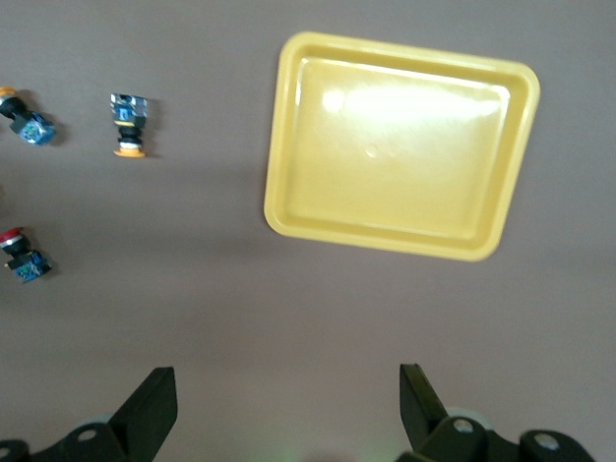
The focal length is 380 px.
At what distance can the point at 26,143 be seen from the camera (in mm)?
542

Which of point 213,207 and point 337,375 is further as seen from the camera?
point 337,375

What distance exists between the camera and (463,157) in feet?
1.73

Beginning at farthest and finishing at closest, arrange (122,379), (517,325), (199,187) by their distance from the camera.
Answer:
(122,379) → (517,325) → (199,187)

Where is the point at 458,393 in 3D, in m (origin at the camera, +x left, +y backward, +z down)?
(-0.250, -0.624, 0.271)

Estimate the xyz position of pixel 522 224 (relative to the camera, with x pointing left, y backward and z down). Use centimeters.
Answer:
(-31.2, -54.7, -0.9)

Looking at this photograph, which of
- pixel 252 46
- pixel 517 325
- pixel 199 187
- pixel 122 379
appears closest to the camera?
pixel 252 46

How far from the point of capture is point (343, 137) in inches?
20.62

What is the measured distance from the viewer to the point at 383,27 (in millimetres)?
487

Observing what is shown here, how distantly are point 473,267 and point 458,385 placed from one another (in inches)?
8.17

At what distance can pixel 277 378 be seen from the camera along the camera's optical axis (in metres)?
0.63

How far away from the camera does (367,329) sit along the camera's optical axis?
1.965 feet

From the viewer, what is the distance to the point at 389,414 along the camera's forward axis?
63.9 centimetres

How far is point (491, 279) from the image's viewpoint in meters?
0.57

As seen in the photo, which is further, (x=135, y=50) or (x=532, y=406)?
(x=532, y=406)

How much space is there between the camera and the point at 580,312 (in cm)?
57.9

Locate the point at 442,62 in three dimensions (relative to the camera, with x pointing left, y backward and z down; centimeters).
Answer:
(-16.9, -47.4, -21.2)

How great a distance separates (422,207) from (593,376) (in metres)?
0.41

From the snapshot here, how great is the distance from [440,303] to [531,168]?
23.5 centimetres

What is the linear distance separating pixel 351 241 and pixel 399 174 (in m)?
0.12

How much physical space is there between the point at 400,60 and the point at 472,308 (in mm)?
378

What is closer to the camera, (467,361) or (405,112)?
(405,112)

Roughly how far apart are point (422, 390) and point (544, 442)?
0.04 metres
